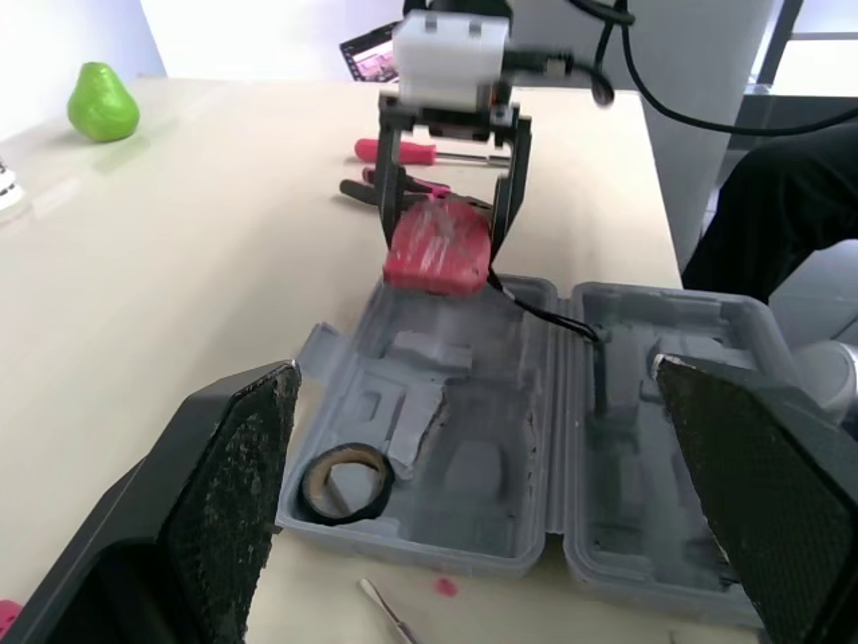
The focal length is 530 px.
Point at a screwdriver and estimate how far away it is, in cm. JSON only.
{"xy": [426, 153], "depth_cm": 54.4}
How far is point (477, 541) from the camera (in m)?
0.22
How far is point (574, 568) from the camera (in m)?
0.20
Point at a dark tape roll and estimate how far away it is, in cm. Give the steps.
Position in the image: (353, 452)
Edges: (297, 492), (392, 476)
Span in pixels = √((392 − 297)² + (492 − 476)²) = 96 px
Real span ≈ 4.5 cm
Distance from the camera = focal length × real span ÷ span in pixels = 530 × 4.5 ÷ 96 = 24.8 cm
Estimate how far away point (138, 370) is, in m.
0.34
